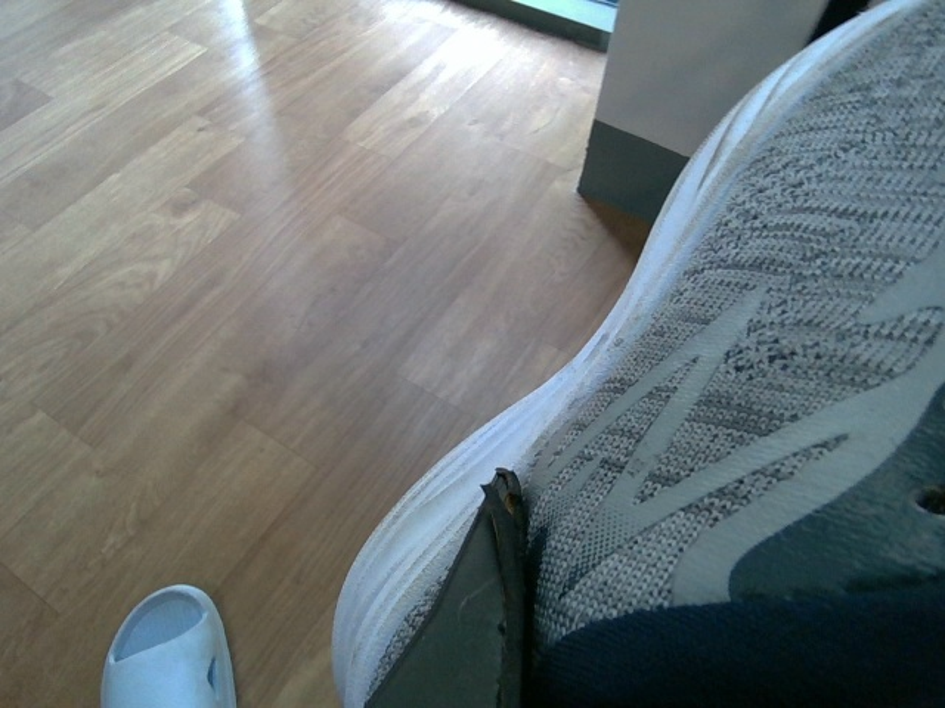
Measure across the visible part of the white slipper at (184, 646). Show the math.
Physical size ≈ 9.4 cm
Endpoints: (111, 646), (228, 646)
Size in the image = 228 − 111 = 117 px
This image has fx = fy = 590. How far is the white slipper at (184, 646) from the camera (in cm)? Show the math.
Distance from the camera = focal length × physical size / size in the image = 590 × 9.4 / 117 = 47.4 cm
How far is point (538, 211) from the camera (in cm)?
78.2
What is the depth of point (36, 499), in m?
0.566
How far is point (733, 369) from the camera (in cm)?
8.4
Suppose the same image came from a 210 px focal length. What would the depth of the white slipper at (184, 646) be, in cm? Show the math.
Distance from the camera = focal length × physical size / size in the image = 210 × 9.4 / 117 = 16.9 cm
